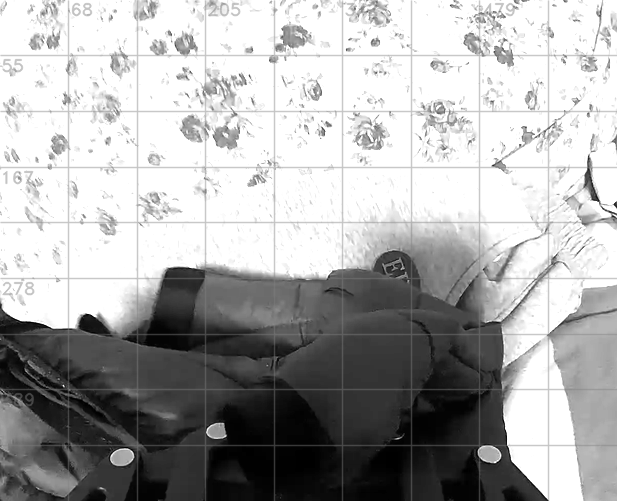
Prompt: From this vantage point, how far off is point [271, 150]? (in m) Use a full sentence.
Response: Measured from the camera, point [271, 150] is 0.246 meters away.

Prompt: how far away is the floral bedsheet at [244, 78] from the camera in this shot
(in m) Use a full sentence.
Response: The distance between the lens and the floral bedsheet at [244, 78] is 0.231 meters.

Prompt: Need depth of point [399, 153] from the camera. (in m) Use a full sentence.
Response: In camera coordinates, point [399, 153] has a depth of 0.239 meters.

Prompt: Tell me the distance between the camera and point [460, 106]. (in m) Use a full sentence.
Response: The photo places point [460, 106] at a depth of 0.224 meters.

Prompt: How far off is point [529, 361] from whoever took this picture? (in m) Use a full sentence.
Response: Seen from the camera, point [529, 361] lies at a depth of 0.164 meters.

